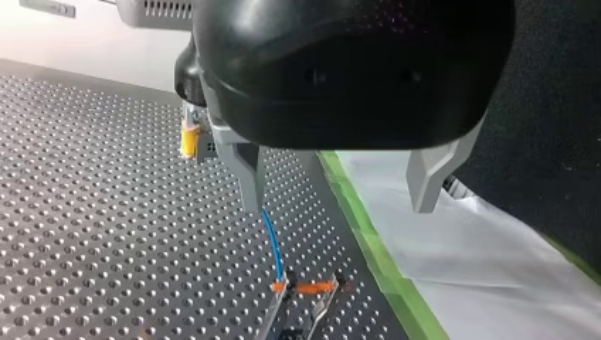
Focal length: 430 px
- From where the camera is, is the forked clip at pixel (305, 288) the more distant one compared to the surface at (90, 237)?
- no
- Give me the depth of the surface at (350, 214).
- Somewhere near 60.5 centimeters.
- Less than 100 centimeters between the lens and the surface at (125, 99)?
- yes
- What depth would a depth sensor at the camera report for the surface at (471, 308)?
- About 51.1 centimeters.
